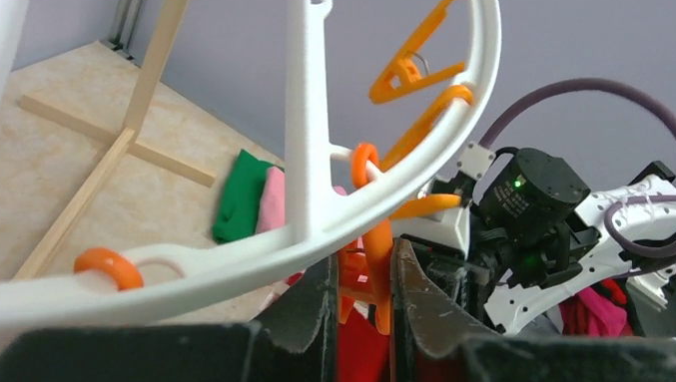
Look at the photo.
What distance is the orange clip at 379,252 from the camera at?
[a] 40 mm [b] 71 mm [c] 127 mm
c
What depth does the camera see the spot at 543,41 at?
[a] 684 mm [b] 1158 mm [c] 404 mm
a
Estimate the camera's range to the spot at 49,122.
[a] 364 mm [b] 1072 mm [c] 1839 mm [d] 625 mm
d
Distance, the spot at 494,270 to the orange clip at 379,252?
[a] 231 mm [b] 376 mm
a
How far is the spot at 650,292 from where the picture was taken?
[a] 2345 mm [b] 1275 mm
b
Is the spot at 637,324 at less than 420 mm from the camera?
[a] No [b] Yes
a
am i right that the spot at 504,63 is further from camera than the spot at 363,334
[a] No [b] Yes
b
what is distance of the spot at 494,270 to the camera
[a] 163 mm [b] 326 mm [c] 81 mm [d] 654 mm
b
